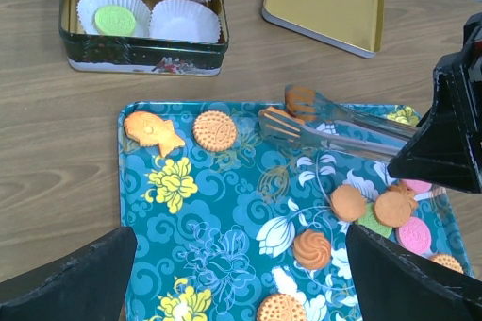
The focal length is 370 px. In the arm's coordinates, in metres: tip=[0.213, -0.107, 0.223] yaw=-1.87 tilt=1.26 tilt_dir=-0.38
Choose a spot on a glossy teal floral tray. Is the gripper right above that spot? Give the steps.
Glossy teal floral tray: at (216, 220)
Where the gripper would land: (187, 290)
Offset right in the picture: about 0.026 m
Offset up in the picture: about 0.070 m
Picture right, in the arm's axes = (cos(yaw), sin(yaw)) = (cos(-1.87), sin(-1.87)) = (-0.295, -0.956)
Picture up, in the arm's axes = (-sin(yaw), cos(yaw)) = (0.956, -0.295)
Move = offset right * picture right + offset up * picture up = 0.026 * (-0.295, -0.956) + 0.070 * (0.956, -0.295) = (0.059, -0.046) m
Goal = tip + move = (0.213, -0.107) + (0.059, -0.046) = (0.272, -0.153) m
Distance to move = sqrt(0.059^2 + (-0.046)^2) = 0.075 m
Lined up (within 0.02 m)? 0.075 >= 0.02, so no
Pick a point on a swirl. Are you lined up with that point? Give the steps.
Swirl: at (310, 246)
Where the gripper would land: (187, 290)
Offset right in the picture: about 0.121 m
Offset up in the picture: about 0.045 m
Picture right, in the arm's axes = (cos(yaw), sin(yaw)) = (cos(-1.87), sin(-1.87)) = (-0.295, -0.956)
Picture up, in the arm's axes = (-sin(yaw), cos(yaw)) = (0.956, -0.295)
Move = offset right * picture right + offset up * picture up = 0.121 * (-0.295, -0.956) + 0.045 * (0.956, -0.295) = (0.007, -0.129) m
Goal = tip + move = (0.213, -0.107) + (0.007, -0.129) = (0.220, -0.236) m
Distance to move = sqrt(0.007^2 + (-0.129)^2) = 0.129 m
Lined up (within 0.02 m)? 0.129 >= 0.02, so no
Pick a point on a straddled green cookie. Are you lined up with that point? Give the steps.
Straddled green cookie: at (113, 20)
Where the gripper would land: (187, 290)
Offset right in the picture: about -0.098 m
Offset up in the picture: about 0.286 m
Picture right, in the arm's axes = (cos(yaw), sin(yaw)) = (cos(-1.87), sin(-1.87)) = (-0.295, -0.956)
Picture up, in the arm's axes = (-sin(yaw), cos(yaw)) = (0.956, -0.295)
Move = offset right * picture right + offset up * picture up = -0.098 * (-0.295, -0.956) + 0.286 * (0.956, -0.295) = (0.302, 0.009) m
Goal = tip + move = (0.213, -0.107) + (0.302, 0.009) = (0.515, -0.098) m
Distance to move = sqrt(0.302^2 + 0.009^2) = 0.302 m
Lined up (within 0.02 m)? 0.302 >= 0.02, so no
